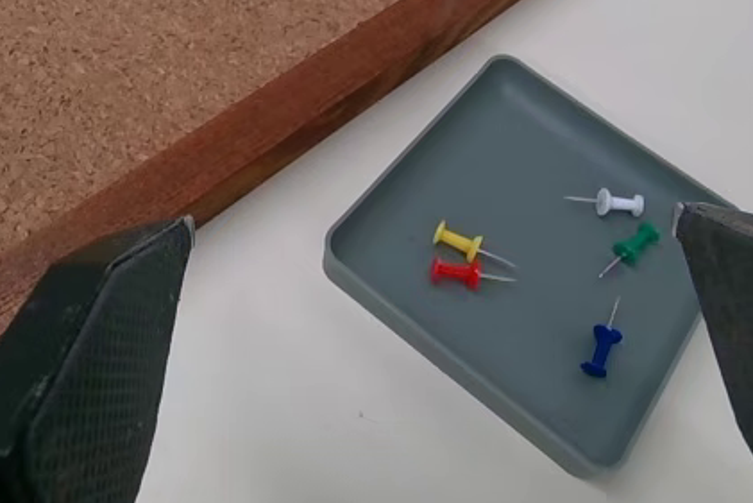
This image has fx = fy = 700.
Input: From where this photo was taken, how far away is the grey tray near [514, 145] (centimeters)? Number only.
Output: 21.6
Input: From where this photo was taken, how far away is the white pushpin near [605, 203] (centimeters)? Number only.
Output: 20.9
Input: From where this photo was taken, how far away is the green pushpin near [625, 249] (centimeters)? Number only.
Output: 20.3
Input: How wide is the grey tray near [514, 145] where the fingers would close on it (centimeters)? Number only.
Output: 9.3
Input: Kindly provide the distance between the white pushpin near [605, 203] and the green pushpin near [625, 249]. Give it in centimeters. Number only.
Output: 1.5
